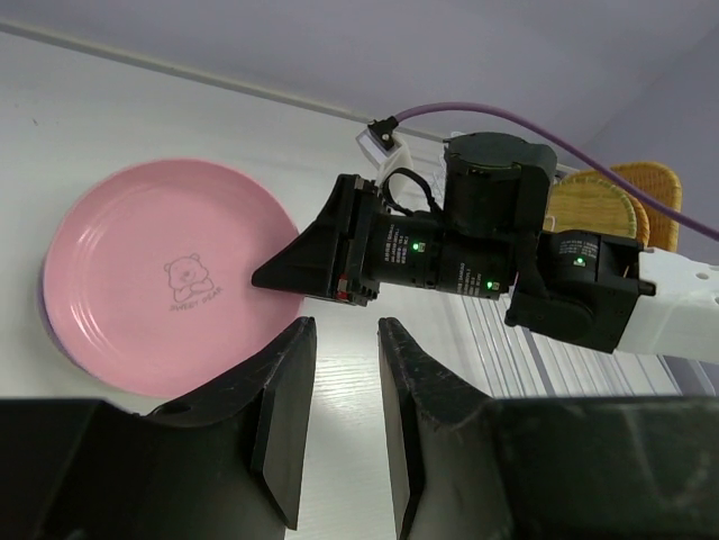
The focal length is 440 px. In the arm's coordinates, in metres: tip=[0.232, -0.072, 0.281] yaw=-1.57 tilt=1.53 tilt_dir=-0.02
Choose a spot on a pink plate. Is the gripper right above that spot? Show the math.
Pink plate: pixel (153, 304)
Going straight down, the gripper lands at: (206, 480)
Error right in the image: about -0.077 m
Error up in the image: about 0.137 m
Image right, in the arm's axes = (cos(yaw), sin(yaw)) = (cos(-1.57), sin(-1.57)) = (0.001, -1.000)
Image up, in the arm's axes = (-sin(yaw), cos(yaw)) = (1.000, 0.001)
Move = error right * image right + error up * image up = -0.077 * (0.001, -1.000) + 0.137 * (1.000, 0.001) = (0.137, 0.077) m
New position = tip + move = (0.232, -0.072) + (0.137, 0.077) = (0.369, 0.005) m
Length of the move = sqrt(0.137^2 + 0.077^2) = 0.157 m
Lined up (within 0.02 m)? 0.157 >= 0.02, so no
